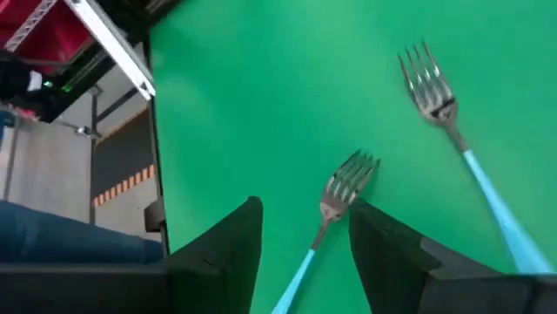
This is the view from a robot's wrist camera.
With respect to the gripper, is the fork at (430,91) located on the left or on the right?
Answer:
Right
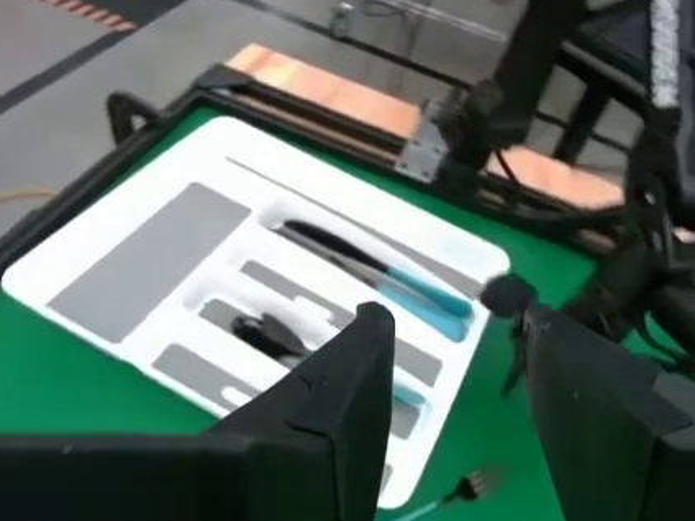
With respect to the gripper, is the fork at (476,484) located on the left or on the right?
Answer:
Right
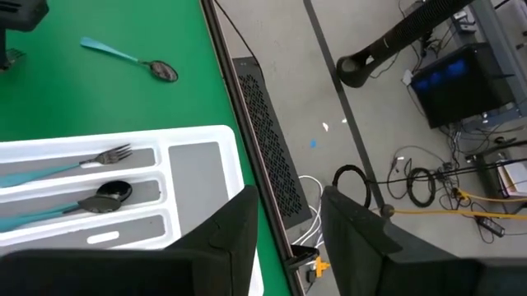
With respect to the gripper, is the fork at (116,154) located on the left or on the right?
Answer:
Left
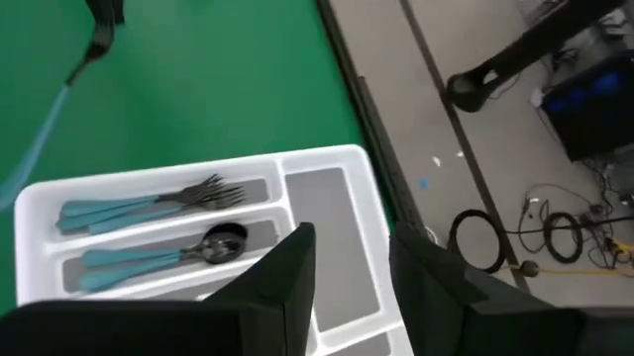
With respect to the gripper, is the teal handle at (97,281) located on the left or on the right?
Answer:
Left
